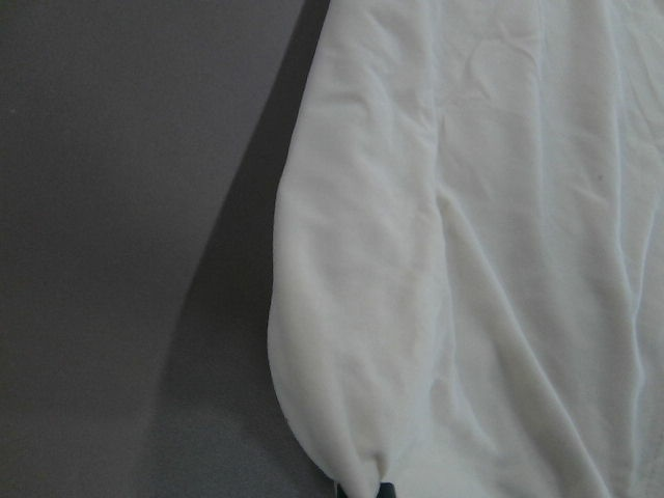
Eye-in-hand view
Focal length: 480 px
Along the camera's viewing axis, the spot at pixel (248, 46) is 184 mm out.
Depth comparison of the spot at pixel (592, 315) and the spot at pixel (190, 188): the farther is the spot at pixel (592, 315).
The spot at pixel (115, 442) and the spot at pixel (83, 260) are 63 mm apart.
